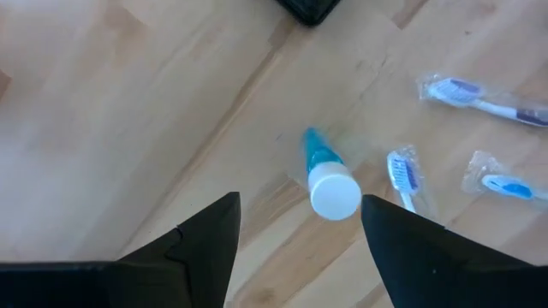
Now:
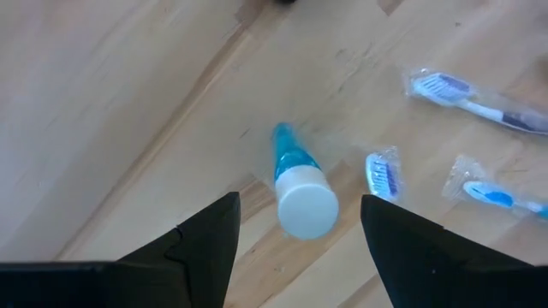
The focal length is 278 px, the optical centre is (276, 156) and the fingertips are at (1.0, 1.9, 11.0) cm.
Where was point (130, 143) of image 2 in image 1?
[183, 149]
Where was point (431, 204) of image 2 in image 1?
[450, 196]
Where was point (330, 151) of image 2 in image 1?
[354, 151]
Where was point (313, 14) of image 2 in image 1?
[335, 33]
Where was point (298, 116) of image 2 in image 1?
[325, 121]
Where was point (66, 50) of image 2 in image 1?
[130, 74]
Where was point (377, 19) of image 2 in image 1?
[391, 33]
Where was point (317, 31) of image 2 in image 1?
[339, 47]
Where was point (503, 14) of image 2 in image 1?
[511, 20]
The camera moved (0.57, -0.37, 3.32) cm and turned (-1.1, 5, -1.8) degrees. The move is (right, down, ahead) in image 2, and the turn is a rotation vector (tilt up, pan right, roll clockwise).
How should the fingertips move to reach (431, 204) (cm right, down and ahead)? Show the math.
In image 1: (450, 196)
Lens distortion: small, but there's too little parallax to triangulate reliably
Estimated depth ≈ 23.6 cm
Right of the camera = (x - centre x) × depth / focal length = (431 - 276) × 23.6 / 278 = 13.2 cm
Down from the camera = (y - centre y) × depth / focal length = (204 - 156) × 23.6 / 278 = 4.1 cm
Offset = (right, down, depth) - fingertips = (13.2, 4.1, 23.6) - (1.0, 1.9, 11.0) = (12.2, 2.2, 12.6) cm
If I closed now, would that point be between the fingertips? no
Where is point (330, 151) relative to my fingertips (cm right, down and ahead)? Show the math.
In image 1: (354, 151)
Lens distortion: small
With the camera's turn undone = (354, 151) rotated by (1.1, -5, 1.8) degrees = (329, 148)
Parallax in y = 148 - 151 = -3 px, too small to triangulate
Estimated depth ≈ 21.9 cm
Right of the camera = (x - centre x) × depth / focal length = (330 - 276) × 21.9 / 278 = 4.3 cm
Down from the camera = (y - centre y) × depth / focal length = (151 - 156) × 21.9 / 278 = -0.4 cm
Offset = (right, down, depth) - fingertips = (4.3, -0.4, 21.9) - (1.0, 1.9, 11.0) = (3.3, -2.3, 10.9) cm
If I closed now, would that point be between the fingertips? no
